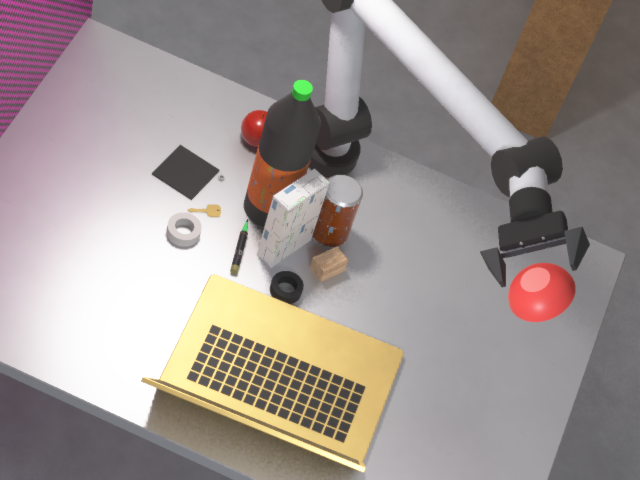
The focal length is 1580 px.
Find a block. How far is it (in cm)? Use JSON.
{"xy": [328, 264], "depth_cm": 260.9}
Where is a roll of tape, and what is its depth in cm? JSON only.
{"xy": [289, 279], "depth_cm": 260.2}
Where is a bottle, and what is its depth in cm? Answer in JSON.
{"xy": [282, 149], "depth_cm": 250.7}
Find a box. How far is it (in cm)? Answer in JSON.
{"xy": [292, 217], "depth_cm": 253.1}
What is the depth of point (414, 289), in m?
2.65
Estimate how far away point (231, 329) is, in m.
2.52
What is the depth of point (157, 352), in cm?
248.4
